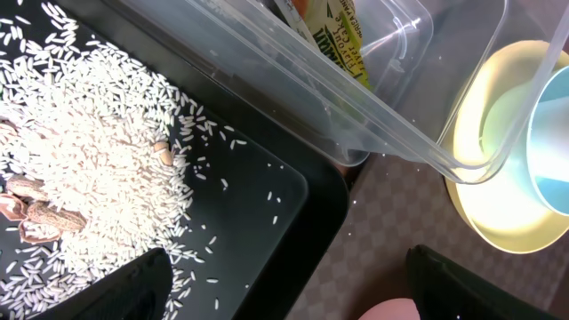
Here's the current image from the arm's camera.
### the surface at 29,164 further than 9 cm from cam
yep

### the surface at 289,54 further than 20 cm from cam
nope

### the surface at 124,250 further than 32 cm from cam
nope

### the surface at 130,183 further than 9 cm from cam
yep

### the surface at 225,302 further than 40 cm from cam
nope

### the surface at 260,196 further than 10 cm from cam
yep

